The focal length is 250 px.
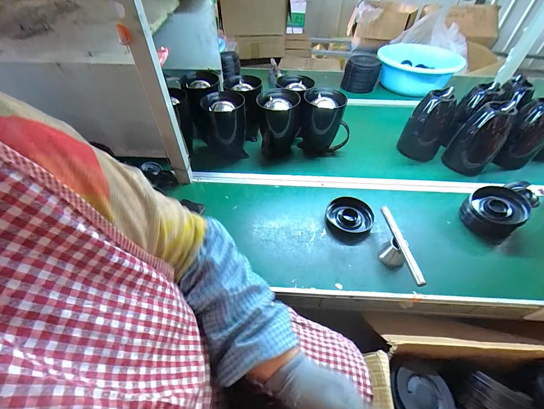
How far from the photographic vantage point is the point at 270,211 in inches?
27.70

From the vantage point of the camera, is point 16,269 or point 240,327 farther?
point 240,327

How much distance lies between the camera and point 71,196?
176 millimetres

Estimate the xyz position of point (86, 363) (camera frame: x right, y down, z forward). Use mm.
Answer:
(-128, 110, 174)

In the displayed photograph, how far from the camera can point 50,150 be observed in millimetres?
187

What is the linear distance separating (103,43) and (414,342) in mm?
881

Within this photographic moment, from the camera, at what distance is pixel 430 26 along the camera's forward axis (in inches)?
74.71

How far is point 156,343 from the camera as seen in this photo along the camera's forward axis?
0.222m

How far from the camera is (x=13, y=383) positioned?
0.424 feet

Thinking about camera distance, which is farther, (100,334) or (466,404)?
(466,404)

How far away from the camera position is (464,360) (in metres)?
0.551

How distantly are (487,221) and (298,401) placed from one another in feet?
2.245

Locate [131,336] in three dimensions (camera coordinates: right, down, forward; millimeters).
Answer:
(-114, 107, 204)

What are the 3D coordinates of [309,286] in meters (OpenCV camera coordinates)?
(0.083, 0.183, 0.563)

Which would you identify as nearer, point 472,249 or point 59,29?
point 59,29

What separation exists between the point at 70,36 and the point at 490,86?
119.3 centimetres

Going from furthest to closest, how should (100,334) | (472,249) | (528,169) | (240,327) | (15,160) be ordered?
(528,169)
(472,249)
(240,327)
(100,334)
(15,160)

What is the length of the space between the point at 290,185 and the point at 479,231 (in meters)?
0.520

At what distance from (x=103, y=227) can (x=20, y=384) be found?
10.2 centimetres

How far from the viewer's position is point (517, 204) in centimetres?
63.3

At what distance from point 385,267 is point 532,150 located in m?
0.681

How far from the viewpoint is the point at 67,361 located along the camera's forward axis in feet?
0.550

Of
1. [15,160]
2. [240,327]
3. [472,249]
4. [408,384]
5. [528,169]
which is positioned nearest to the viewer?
[15,160]
